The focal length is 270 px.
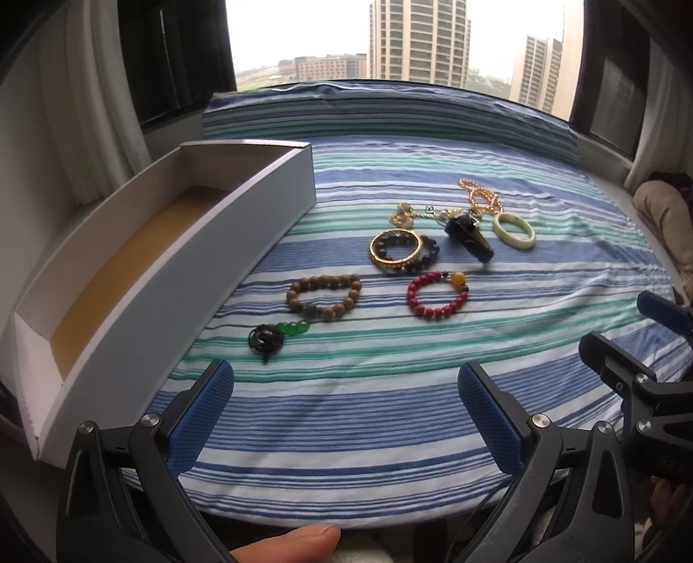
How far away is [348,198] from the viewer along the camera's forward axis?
41.5 centimetres

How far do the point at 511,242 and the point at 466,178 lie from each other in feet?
0.651

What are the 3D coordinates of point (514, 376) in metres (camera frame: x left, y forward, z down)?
(-0.172, 0.220, 0.091)

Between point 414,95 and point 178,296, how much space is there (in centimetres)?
70.3

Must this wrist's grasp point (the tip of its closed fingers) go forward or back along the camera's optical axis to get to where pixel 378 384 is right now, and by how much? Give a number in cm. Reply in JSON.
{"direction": "forward", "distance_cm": 9.7}

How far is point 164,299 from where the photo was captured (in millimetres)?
204

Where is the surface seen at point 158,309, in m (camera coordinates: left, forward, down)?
(0.167, 0.199, 0.020)

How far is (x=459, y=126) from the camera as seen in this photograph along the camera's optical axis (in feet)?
1.953

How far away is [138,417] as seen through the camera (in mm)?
191

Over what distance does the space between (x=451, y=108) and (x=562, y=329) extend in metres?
0.627

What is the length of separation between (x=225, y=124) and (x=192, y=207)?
335 millimetres

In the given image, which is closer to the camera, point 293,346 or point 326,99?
point 293,346

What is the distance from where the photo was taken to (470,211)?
0.382 m

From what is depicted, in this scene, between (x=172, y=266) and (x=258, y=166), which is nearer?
(x=172, y=266)

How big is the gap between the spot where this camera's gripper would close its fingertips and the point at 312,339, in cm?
13.3

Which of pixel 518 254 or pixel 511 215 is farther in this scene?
pixel 511 215

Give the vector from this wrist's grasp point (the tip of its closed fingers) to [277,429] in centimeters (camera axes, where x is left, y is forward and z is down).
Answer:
(5.6, 7.0, 8.7)

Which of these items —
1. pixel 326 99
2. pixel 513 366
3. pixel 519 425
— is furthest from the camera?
pixel 326 99

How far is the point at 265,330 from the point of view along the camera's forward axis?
0.843ft

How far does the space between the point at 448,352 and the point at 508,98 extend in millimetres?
974

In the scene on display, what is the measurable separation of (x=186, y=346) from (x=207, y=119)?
25.68 inches

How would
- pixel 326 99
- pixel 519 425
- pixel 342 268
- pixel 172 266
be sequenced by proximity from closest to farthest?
pixel 519 425, pixel 172 266, pixel 342 268, pixel 326 99

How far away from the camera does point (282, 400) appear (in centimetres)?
21.8

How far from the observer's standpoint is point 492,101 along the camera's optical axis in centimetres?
56.0

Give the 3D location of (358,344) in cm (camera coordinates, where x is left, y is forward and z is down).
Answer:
(-1.4, 25.4, 5.5)

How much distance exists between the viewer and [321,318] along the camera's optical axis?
10.79 inches

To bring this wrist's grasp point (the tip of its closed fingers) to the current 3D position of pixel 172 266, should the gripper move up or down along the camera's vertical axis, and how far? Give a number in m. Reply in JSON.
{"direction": "up", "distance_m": 0.053}
